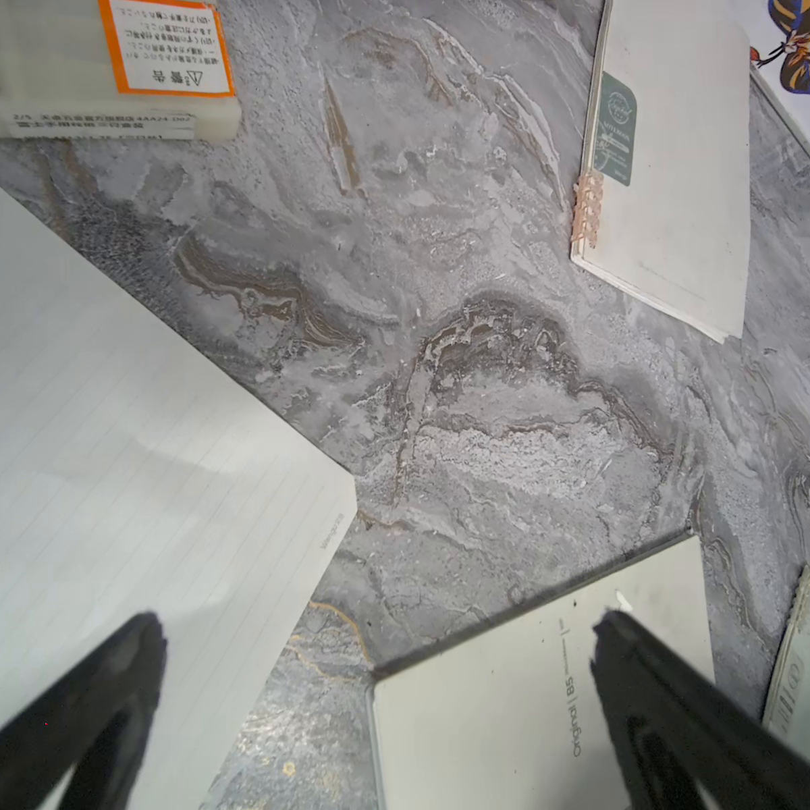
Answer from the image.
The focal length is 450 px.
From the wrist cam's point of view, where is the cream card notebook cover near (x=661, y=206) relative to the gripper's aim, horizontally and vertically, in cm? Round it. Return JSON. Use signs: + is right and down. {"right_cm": 20, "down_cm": -5}
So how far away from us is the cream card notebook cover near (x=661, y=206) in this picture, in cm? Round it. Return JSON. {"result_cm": 32}
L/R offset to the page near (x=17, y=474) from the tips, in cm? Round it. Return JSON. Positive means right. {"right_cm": -13}
